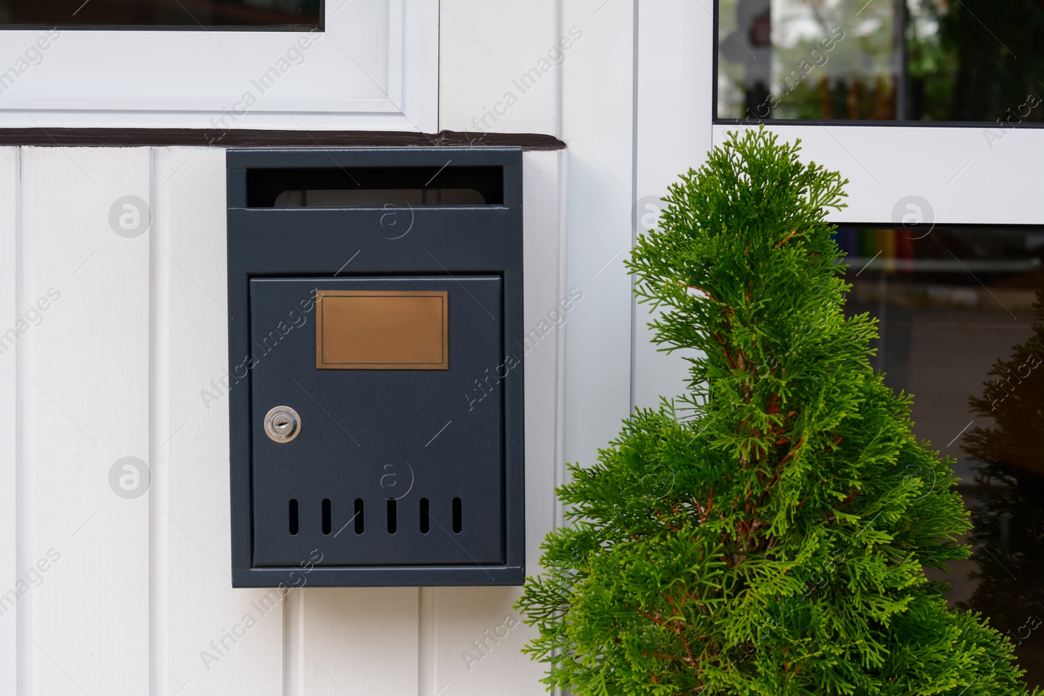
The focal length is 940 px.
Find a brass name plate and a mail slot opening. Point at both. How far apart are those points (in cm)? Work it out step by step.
Brass name plate: at (381, 330), depth ≈ 66.3 cm
Mail slot opening: at (376, 187), depth ≈ 75.4 cm
Offset in the image plane ≈ 11.7 cm
Depth offset = 75.4 - 66.3 = 9.1 cm
Total distance = √(offset in the image plane² + depth offset²) = √(11.7² + 9.1²) = 14.8 cm
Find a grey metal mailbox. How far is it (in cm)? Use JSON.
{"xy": [377, 367], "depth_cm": 66.6}
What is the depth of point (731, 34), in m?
0.816
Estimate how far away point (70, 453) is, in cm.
76.6
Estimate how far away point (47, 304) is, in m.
0.764
